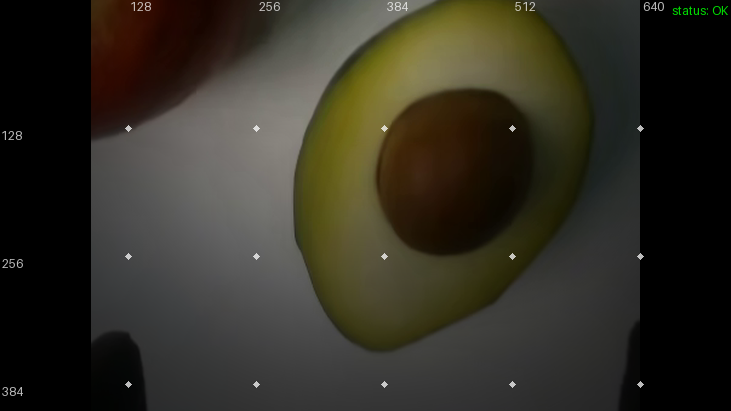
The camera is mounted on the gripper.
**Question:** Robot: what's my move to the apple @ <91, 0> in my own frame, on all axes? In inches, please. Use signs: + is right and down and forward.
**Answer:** (-2.1, -2.1, 1.5)

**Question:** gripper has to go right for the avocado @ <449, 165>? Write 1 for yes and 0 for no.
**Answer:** 1

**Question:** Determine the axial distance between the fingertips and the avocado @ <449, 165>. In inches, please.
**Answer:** 1.6

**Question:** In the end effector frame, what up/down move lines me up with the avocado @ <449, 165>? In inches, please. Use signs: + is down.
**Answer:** -0.7

